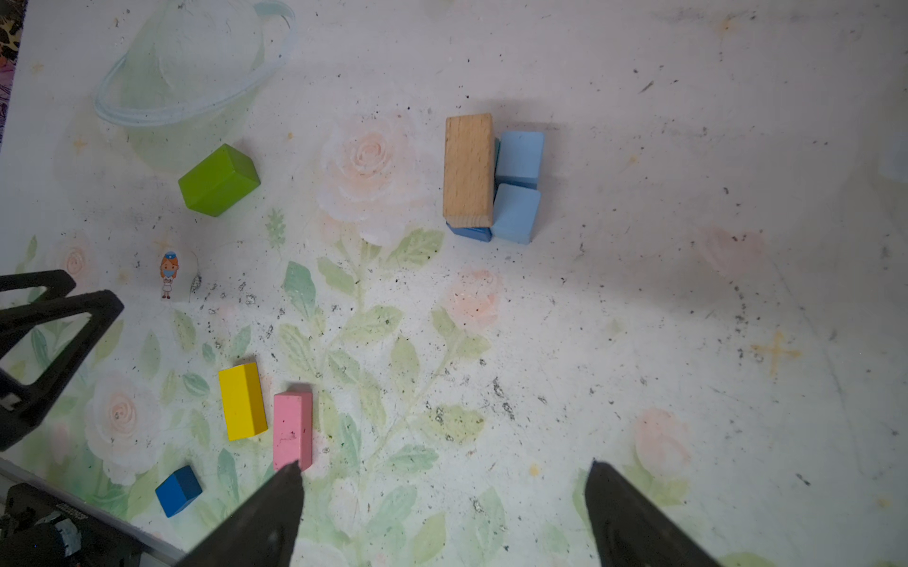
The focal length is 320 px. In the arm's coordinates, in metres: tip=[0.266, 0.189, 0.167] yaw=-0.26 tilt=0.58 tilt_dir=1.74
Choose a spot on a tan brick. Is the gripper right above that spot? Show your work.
Tan brick: pixel (468, 169)
Where the gripper would land: (496, 379)
Error right in the image ≈ -0.009 m
Error up in the image ≈ 0.131 m
Image right, in the arm's axes = (cos(yaw), sin(yaw)) = (cos(-0.26), sin(-0.26)) = (0.966, -0.257)
Image up, in the arm's axes = (-sin(yaw), cos(yaw)) = (0.257, 0.966)
Move = error right × image right + error up × image up = -0.009 × (0.966, -0.257) + 0.131 × (0.257, 0.966) = (0.025, 0.129) m
Target = tip + move = (0.266, 0.189) + (0.025, 0.129) = (0.291, 0.318) m
Length of the move = √(0.025² + 0.129²) = 0.131 m
Lined up (within 0.02 m)? 0.131 ≥ 0.02, so no
